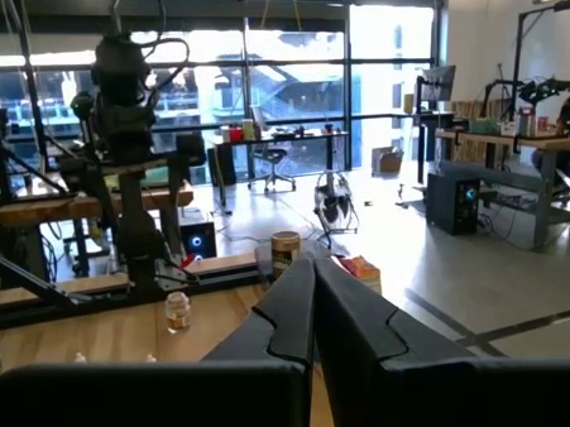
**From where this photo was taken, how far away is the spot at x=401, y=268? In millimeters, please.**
2909 mm

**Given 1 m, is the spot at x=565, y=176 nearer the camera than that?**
no

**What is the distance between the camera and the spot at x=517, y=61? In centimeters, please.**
351.8 cm

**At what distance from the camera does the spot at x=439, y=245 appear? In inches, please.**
130.4 in

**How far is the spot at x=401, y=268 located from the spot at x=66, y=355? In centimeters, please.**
255.3 cm

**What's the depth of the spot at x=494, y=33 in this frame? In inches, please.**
144.7 in

